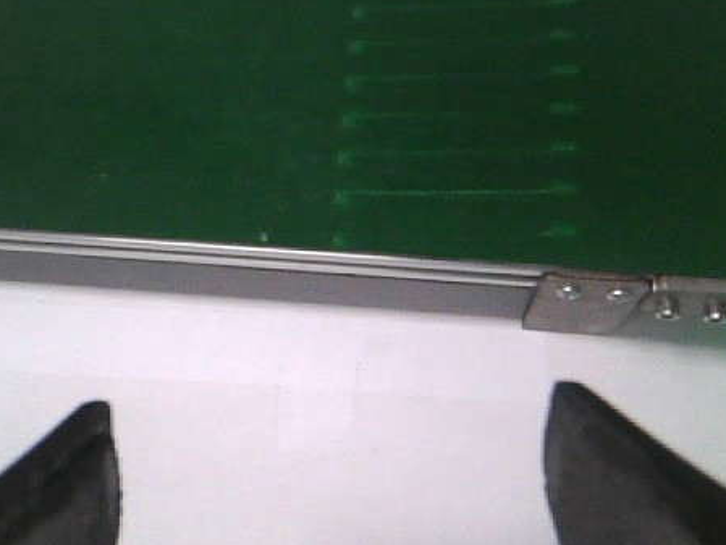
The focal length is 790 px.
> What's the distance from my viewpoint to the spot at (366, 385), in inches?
12.7
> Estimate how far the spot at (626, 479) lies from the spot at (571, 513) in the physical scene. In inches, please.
0.7
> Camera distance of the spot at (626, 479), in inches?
3.5
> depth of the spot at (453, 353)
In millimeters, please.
325
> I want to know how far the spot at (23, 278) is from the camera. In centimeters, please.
33.8
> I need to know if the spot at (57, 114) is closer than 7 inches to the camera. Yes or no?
no
